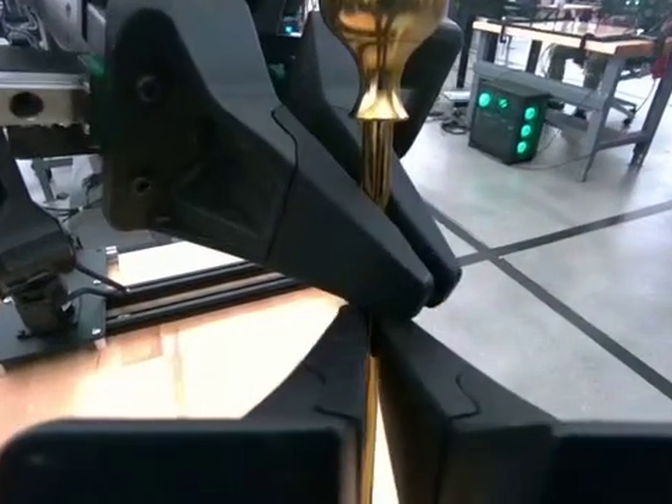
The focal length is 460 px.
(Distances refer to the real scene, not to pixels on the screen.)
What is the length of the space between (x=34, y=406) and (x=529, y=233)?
2.411m

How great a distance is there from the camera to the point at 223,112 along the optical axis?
0.310 feet

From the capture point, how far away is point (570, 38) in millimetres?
2810

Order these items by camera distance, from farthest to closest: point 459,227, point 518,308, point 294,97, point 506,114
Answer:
1. point 506,114
2. point 459,227
3. point 518,308
4. point 294,97

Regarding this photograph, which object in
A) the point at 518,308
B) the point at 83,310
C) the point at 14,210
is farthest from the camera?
the point at 518,308

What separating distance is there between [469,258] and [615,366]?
0.785 m

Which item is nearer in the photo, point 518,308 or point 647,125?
point 518,308

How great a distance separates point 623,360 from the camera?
65.26 inches

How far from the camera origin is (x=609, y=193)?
2.826 meters

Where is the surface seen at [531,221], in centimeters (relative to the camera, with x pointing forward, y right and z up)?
(254.8, 109.3, 16.9)

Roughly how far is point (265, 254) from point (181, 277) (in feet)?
1.851

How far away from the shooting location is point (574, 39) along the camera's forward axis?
9.119 feet

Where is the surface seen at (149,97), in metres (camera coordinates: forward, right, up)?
(0.099, -0.041, 0.034)

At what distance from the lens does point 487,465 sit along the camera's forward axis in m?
0.049

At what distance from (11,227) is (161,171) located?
1.429 feet

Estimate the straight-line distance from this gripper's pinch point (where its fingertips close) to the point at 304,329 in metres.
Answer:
0.471

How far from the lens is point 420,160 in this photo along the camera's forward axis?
330.3 cm

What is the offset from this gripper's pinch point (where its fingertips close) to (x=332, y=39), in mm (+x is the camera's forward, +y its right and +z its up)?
(12, -10, 75)

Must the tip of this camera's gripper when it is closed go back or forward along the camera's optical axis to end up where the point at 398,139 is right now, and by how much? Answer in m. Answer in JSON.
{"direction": "forward", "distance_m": 0.083}

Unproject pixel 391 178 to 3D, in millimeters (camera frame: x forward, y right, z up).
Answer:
(101, 12, 16)

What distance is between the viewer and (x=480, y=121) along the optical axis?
3429mm

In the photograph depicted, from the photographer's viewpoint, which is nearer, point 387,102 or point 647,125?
point 387,102

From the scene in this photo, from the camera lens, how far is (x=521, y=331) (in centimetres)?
179.6

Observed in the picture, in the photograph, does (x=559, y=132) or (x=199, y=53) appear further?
(x=559, y=132)

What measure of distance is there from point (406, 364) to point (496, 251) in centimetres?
235.4

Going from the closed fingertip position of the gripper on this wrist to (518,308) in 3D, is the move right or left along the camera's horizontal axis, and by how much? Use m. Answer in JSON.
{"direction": "right", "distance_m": 0.758}

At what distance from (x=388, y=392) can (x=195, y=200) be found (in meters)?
0.065
